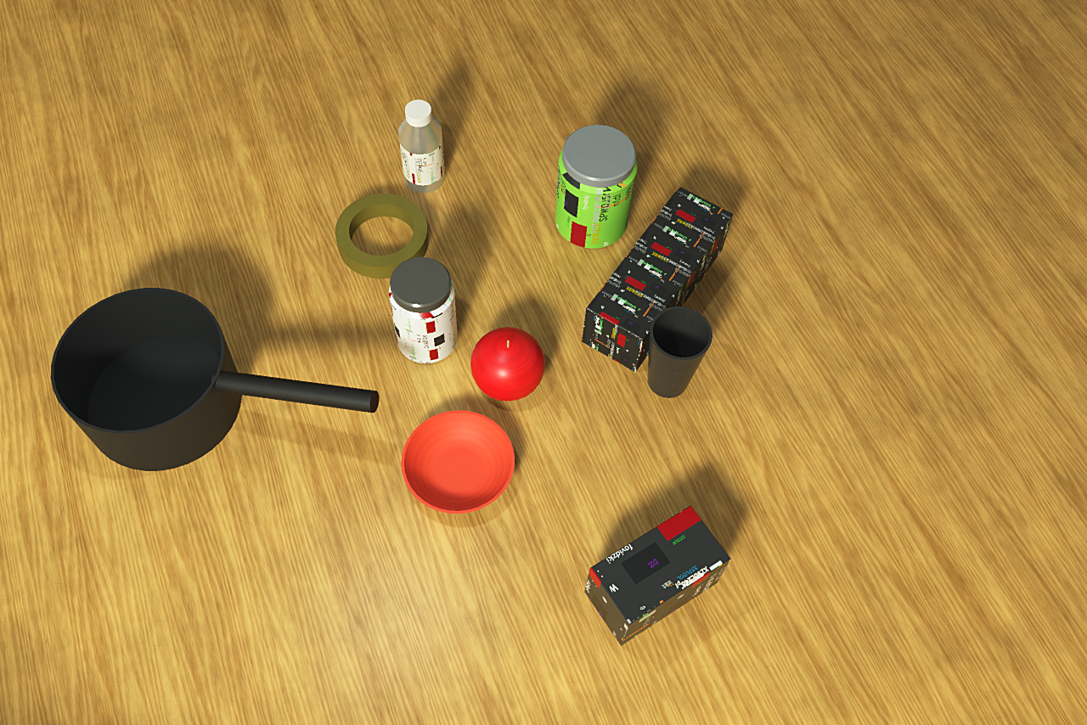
[request] Depth reading at the point at <4, 283>?
A) 57.4 centimeters B) 119.8 centimeters C) 27.5 centimeters D) 13.1 centimeters
[reply] B)
[request] How much farther into the scene does the bottle at <421, 148> lie than the box at <656, 575>?
A) 14.2 centimeters B) 24.1 centimeters
[reply] B)
[request] please estimate depth for the cup at <679, 341>
A) 113.7 centimeters B) 203.6 centimeters C) 364.7 centimeters D) 653.2 centimeters
[reply] A)
[request] How much distance separates the camera from the point at <87, 378>?
A) 111.4 centimeters B) 210.1 centimeters
[reply] A)
[request] What's the camera's distance to the point at <141, 523>?
A) 226.1 centimeters B) 482.0 centimeters C) 106.0 centimeters D) 1027.9 centimeters
[reply] C)
